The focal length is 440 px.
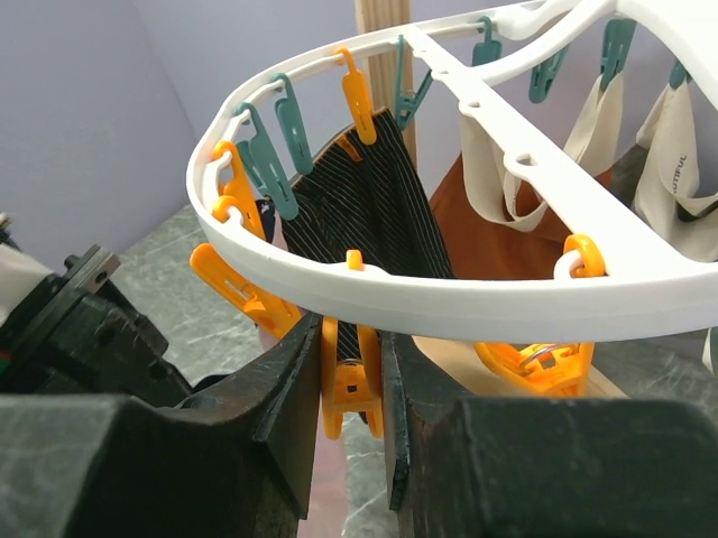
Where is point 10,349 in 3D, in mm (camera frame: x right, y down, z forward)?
(-124, 29, 151)

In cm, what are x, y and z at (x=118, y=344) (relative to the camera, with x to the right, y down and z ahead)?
(-9.7, 3.0, 17.0)

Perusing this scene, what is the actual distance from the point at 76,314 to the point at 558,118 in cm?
46.4

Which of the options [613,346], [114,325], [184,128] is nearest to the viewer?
[114,325]

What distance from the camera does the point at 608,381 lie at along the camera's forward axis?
517 mm

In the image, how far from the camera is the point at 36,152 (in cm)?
73.4

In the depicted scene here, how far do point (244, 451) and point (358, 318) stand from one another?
0.06 m

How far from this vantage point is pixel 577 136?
40.1 centimetres

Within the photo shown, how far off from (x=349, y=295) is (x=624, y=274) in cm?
6.5

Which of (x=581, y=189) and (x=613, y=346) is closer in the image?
(x=581, y=189)

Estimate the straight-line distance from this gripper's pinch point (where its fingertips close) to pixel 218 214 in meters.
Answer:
0.06

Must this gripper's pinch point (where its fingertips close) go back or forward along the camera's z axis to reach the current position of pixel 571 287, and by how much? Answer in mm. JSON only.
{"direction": "back", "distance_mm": 55}

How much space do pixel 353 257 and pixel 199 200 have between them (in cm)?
7.6

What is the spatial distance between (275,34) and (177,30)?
245 mm

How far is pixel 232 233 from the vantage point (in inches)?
5.48

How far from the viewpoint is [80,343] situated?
15.6 cm

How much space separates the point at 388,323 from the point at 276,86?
0.760 ft

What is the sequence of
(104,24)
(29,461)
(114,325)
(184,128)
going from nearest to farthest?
(29,461), (114,325), (104,24), (184,128)

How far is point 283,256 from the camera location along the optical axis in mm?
122

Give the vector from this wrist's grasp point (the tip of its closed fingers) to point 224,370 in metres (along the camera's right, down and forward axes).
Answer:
(-0.210, 0.138, 0.511)

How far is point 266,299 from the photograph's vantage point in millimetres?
184

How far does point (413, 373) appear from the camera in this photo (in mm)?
92

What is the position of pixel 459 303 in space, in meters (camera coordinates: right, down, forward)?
(0.021, 0.008, 0.101)

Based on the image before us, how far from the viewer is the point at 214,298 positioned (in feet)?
2.52

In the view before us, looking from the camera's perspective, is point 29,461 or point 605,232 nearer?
point 29,461

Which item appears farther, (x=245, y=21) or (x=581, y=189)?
(x=245, y=21)

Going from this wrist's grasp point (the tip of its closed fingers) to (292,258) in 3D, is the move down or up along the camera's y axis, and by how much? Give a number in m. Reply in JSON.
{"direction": "up", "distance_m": 0.021}
